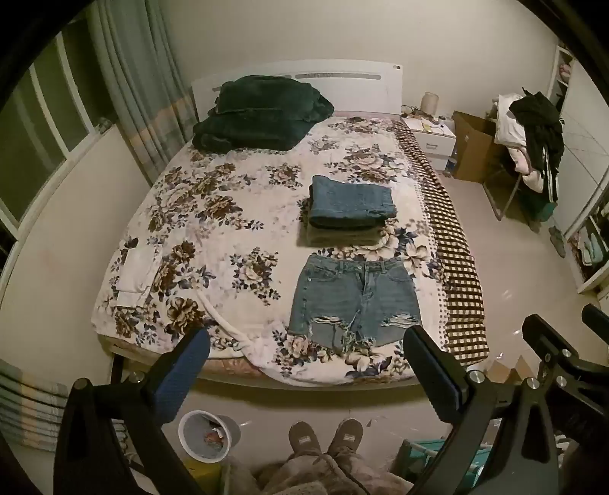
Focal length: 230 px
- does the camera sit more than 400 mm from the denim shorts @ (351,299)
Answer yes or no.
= Yes
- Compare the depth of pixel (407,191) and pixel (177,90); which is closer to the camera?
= pixel (407,191)
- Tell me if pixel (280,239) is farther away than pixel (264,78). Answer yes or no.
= No
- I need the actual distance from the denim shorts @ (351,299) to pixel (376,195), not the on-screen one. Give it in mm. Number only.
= 382
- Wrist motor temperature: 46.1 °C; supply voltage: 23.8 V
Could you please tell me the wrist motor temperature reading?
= The wrist motor temperature is 46.1 °C.
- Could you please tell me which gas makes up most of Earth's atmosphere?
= Nitrogen makes up most of Earth's atmosphere.
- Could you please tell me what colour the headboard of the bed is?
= It is white.
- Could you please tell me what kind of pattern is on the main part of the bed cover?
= It has a floral pattern with brown and dark blue-grey flowers and leaves on a pale background.
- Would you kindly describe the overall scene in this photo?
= The photo shows a bedroom with a large bed, on which some clothes and a bundled dark green blanket are lying. A window with curtains is on the left, and a nightstand and a pile of clothes are on the right. Someone's legs and feet are visible at the bottom, along with black robotic gripper parts on both sides.
